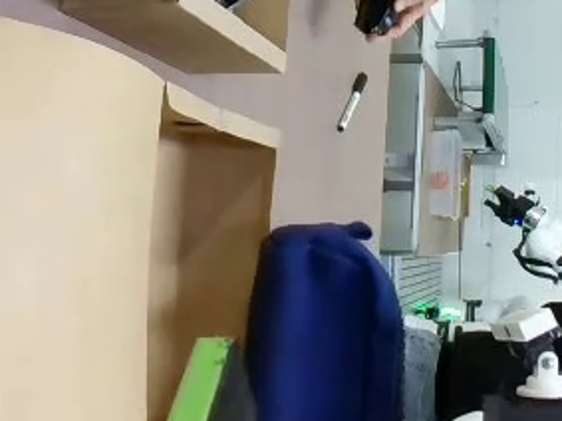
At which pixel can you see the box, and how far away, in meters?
(207, 249), 0.595 meters

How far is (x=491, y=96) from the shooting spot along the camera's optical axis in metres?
2.280

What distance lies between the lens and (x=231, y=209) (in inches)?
23.25

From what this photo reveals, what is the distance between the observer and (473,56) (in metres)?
2.372

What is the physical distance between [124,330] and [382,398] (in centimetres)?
18.1

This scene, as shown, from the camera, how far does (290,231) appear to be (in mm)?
440

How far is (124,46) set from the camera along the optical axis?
1.673 feet

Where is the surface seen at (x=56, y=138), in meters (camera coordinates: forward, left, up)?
(0.322, 0.104, 0.032)

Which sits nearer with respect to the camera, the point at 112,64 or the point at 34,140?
the point at 34,140

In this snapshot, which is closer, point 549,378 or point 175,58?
point 549,378

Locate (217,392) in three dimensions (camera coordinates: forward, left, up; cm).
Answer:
(12.2, 1.2, -3.1)

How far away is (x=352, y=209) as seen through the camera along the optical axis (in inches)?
42.56

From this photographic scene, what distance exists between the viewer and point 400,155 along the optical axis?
2.247m

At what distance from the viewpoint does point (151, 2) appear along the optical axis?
0.413 meters

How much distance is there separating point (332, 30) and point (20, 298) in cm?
72.5

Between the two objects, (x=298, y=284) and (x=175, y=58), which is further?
(x=175, y=58)

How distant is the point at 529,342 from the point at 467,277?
8.632ft

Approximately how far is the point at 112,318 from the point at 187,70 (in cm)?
28.0
